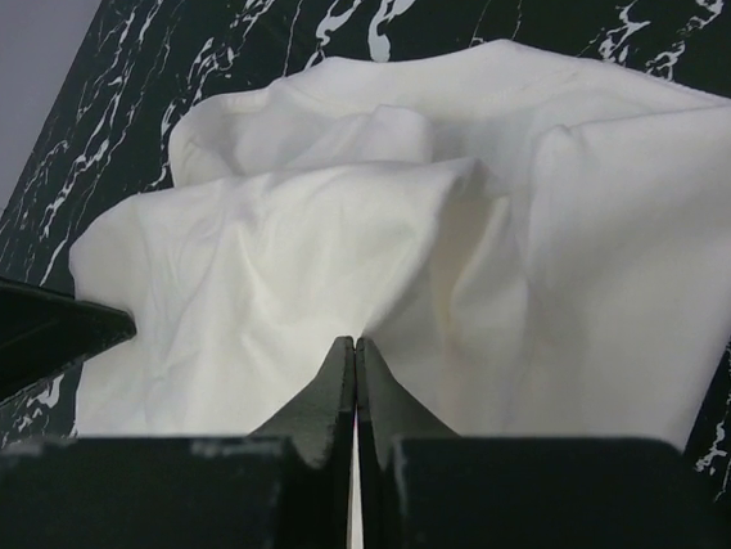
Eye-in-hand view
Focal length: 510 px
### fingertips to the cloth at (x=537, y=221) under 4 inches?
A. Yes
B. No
A

